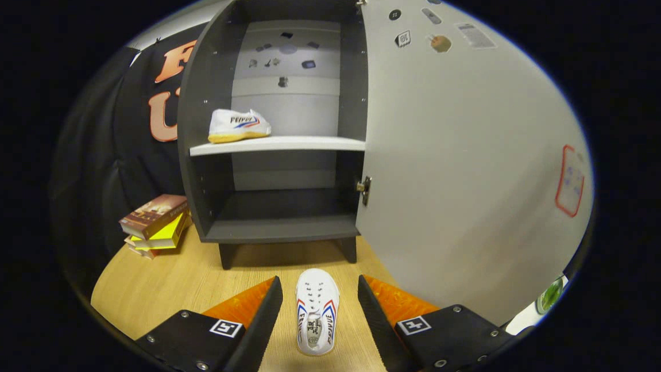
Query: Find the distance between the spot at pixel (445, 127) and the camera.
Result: 16.8 cm
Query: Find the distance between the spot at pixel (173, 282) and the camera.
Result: 26.9 cm
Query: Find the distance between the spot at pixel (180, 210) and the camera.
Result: 45.9 cm
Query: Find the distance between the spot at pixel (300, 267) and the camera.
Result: 40.5 cm
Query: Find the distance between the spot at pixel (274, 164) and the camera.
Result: 57.6 cm
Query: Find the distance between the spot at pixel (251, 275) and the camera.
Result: 36.1 cm
